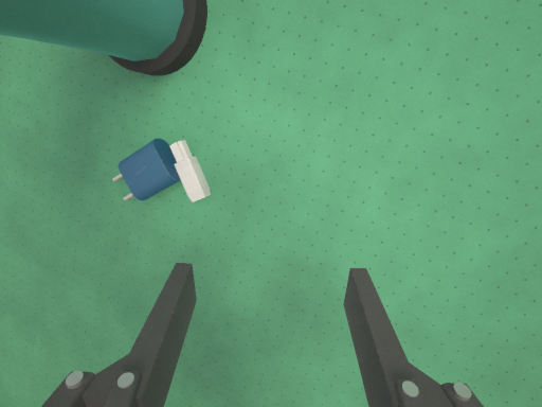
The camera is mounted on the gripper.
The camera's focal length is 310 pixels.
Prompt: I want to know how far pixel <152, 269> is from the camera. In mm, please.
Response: Pixel <152, 269> sits about 299 mm away.

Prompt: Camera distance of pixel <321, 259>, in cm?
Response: Pixel <321, 259> sits about 24.8 cm away.

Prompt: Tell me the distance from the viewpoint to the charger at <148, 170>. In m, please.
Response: Roughly 0.248 m from the viewpoint.

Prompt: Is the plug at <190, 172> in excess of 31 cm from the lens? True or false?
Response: False

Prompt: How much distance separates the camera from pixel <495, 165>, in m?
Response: About 0.199 m from the camera.

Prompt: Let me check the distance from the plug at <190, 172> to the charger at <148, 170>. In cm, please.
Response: About 3.3 cm, straight-line.

